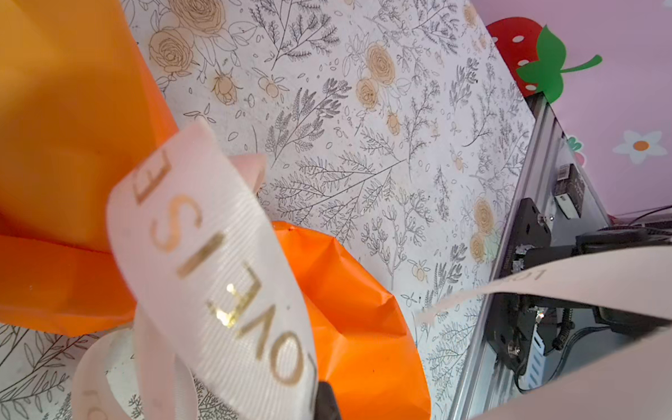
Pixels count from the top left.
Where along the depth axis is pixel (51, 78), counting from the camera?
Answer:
I'd estimate 0.08 m.
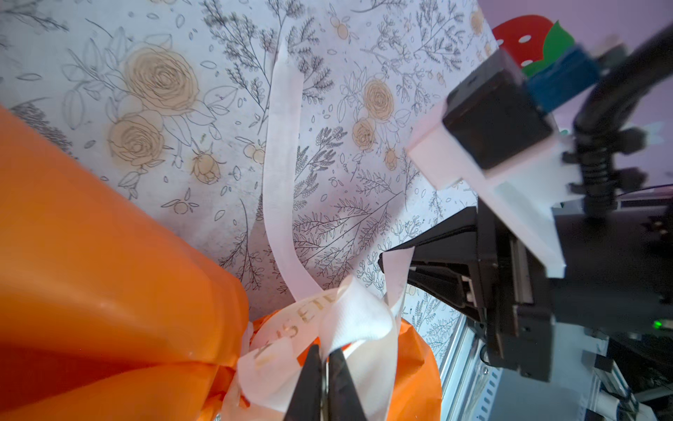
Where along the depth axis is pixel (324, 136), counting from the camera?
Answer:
I'd estimate 0.21 m.
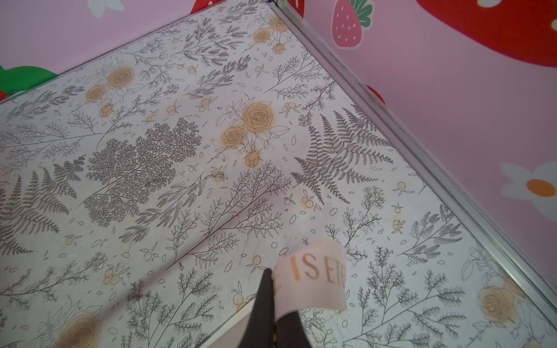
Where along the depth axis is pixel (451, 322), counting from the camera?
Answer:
I'd estimate 0.18 m.
